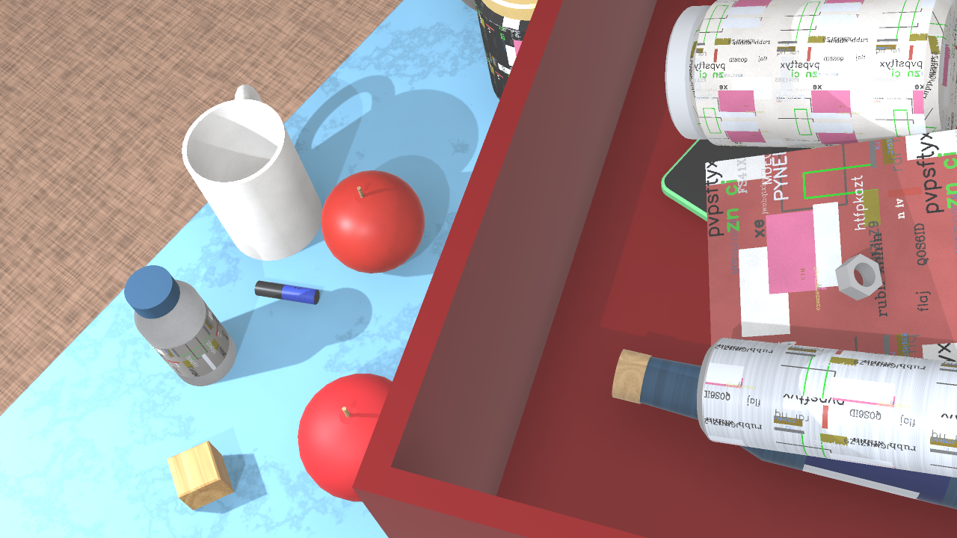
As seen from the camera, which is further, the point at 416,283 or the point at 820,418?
the point at 416,283

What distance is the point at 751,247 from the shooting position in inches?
25.09

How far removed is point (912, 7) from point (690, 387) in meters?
0.241

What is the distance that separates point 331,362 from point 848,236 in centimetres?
34.3

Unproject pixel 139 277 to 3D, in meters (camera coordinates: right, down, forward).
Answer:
(-0.205, 0.005, 0.710)

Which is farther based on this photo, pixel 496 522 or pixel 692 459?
pixel 692 459

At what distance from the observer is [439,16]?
2.989ft

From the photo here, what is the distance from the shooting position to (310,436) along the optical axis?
685mm

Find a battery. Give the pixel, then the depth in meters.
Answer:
[287, 292], 0.797 meters

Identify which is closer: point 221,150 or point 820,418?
point 820,418

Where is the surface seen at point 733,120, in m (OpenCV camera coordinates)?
(0.144, -0.084, 0.664)

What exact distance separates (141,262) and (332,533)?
47.12 inches

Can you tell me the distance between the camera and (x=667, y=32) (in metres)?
0.869

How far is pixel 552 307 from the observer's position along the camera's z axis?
75.8 centimetres

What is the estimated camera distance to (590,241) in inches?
31.18

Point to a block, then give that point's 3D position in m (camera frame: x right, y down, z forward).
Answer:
(199, 475), at (-0.171, 0.127, 0.722)

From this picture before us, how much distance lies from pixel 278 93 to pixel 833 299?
1.467 metres

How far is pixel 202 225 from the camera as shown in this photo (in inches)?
33.33

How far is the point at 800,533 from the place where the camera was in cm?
67.9
